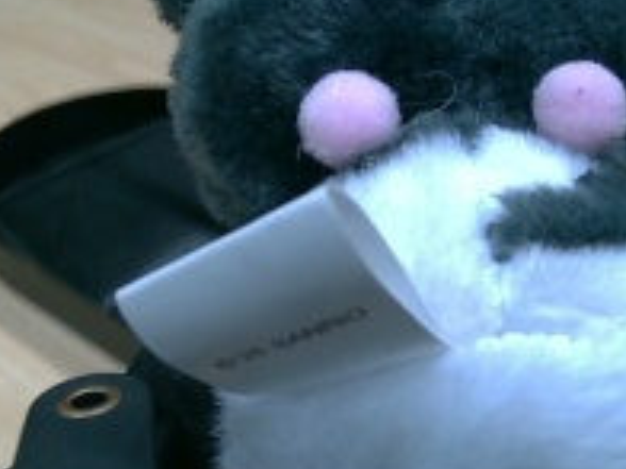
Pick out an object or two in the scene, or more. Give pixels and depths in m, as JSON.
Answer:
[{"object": "plush toy", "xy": [461, 269], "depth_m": 0.061}, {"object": "white paper tag", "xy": [279, 301], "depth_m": 0.060}]

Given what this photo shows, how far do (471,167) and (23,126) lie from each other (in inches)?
13.09

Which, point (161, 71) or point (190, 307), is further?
point (161, 71)

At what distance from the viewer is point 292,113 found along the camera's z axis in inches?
2.87

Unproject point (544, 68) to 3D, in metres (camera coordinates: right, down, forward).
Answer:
(0.024, -0.017, 0.069)

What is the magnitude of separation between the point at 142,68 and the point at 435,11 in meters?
0.44

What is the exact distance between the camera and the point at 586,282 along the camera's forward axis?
59 mm

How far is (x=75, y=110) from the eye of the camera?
0.38 metres

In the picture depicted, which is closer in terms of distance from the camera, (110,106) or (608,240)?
(608,240)

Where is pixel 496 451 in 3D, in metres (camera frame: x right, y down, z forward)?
(0.016, 0.019, 0.059)

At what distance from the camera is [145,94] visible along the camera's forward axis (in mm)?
389

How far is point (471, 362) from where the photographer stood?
0.196ft

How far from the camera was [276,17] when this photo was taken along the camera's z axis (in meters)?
0.07

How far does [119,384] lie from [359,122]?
0.127 feet

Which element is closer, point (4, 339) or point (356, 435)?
point (356, 435)

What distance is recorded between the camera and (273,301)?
6.0cm

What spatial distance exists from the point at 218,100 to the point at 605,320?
45mm

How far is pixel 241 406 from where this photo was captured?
6.9cm
